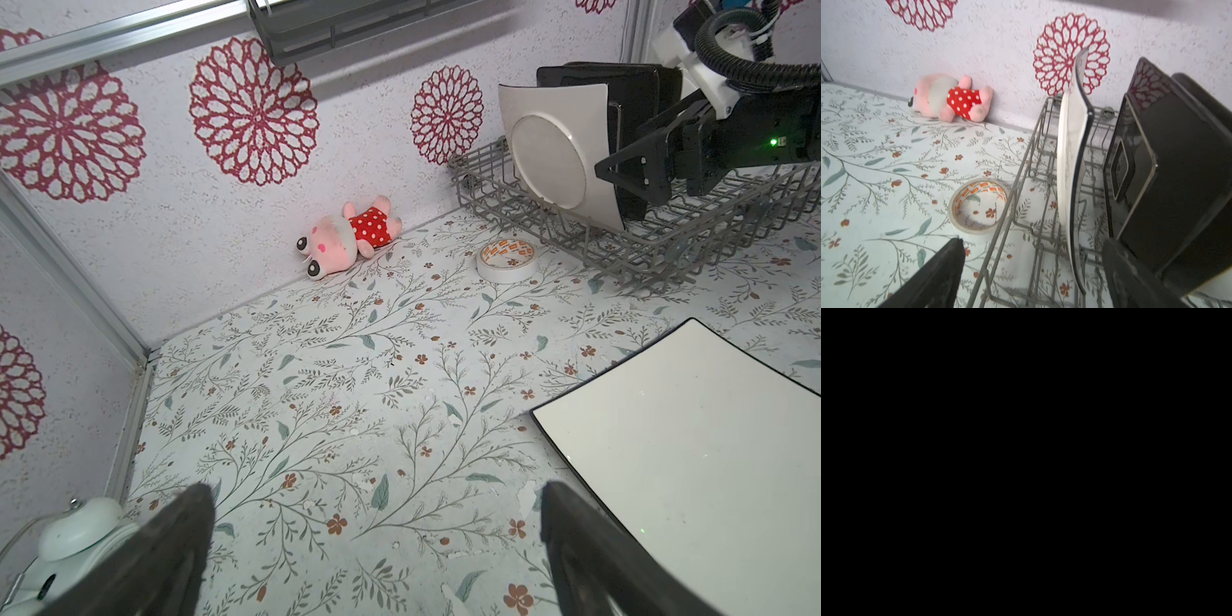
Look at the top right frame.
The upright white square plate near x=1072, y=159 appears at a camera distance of 10.2 centimeters.
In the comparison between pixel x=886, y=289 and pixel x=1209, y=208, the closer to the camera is pixel x=1209, y=208.
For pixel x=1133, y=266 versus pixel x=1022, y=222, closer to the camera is pixel x=1133, y=266.
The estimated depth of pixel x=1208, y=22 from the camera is 28.9 centimeters.
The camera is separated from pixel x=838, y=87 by 51.7 centimeters.
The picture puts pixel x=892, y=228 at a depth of 25.5 centimeters.
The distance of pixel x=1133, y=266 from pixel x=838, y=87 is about 77.1 centimeters.
